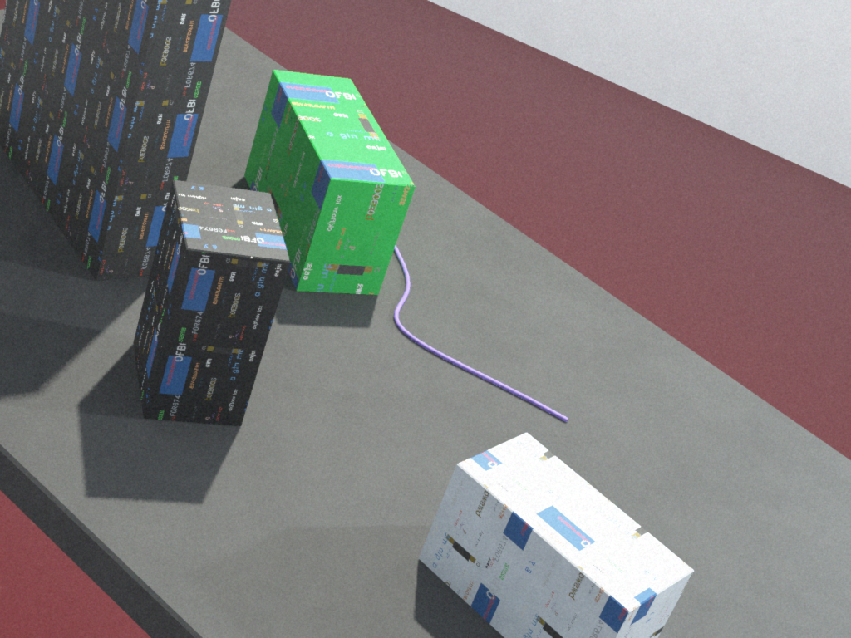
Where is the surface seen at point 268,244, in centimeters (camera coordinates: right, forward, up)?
(-9.4, 90.6, 4.4)

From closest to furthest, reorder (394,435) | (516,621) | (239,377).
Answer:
(516,621) → (239,377) → (394,435)

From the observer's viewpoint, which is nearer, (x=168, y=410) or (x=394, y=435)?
(x=168, y=410)

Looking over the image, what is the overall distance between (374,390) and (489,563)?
8.03 inches

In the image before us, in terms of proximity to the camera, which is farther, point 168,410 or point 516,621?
point 168,410

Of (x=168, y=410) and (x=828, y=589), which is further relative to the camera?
(x=828, y=589)

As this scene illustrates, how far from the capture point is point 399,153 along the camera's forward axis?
1.345m

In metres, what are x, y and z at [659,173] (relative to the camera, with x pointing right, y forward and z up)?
(0.575, 3.733, 0.359)

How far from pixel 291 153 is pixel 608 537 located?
42.2 cm

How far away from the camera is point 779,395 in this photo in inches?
119.27

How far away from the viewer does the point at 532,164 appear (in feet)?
11.664

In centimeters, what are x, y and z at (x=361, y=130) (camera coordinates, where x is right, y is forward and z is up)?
(-4.8, 113.7, 14.1)

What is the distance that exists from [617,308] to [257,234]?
416mm

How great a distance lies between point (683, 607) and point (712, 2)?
3.206 metres

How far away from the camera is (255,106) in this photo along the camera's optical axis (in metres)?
1.335

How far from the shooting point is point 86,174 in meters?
1.042

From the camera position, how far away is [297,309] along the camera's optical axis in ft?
3.591

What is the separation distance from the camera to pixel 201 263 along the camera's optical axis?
884 mm

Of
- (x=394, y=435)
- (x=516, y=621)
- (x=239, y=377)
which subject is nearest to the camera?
(x=516, y=621)

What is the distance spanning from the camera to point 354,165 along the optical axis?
1.088 metres

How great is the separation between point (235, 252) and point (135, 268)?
0.196m

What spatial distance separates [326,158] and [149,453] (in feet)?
0.899

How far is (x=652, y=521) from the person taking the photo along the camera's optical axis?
1015 mm
